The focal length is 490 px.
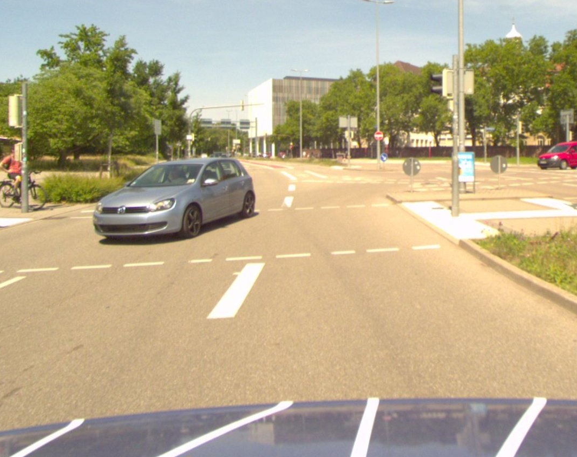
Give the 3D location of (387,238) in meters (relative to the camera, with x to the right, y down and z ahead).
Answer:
(1.96, 0.18, 9.29)

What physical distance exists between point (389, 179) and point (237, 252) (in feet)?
60.4

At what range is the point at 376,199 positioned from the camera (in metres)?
15.8

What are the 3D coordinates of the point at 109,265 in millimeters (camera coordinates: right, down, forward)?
(-2663, 502, 8515)

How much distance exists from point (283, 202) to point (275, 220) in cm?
403

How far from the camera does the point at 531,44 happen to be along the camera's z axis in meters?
65.1

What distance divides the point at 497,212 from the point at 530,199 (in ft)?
8.18

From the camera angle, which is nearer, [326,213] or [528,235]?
[528,235]

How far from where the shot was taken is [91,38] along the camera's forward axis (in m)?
57.1

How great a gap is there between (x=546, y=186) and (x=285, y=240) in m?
13.6

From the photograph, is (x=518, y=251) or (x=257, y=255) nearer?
(x=518, y=251)

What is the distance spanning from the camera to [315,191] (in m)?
19.8

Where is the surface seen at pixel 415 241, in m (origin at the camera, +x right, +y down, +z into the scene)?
(2.37, 0.24, 8.81)

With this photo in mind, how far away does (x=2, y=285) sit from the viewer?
25.0ft

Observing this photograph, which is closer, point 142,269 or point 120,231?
point 142,269

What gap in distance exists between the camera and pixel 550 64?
62147 millimetres

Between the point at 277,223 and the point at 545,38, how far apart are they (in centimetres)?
7145

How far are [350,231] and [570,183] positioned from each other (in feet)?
46.0

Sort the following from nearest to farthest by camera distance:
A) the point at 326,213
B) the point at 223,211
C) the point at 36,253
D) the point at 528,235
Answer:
the point at 528,235 → the point at 36,253 → the point at 223,211 → the point at 326,213

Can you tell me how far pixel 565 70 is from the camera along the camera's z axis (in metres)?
60.1

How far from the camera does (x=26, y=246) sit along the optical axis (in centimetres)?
1071

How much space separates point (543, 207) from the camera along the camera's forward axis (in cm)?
1227

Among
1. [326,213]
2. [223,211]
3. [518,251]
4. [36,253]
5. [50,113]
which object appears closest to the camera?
[518,251]
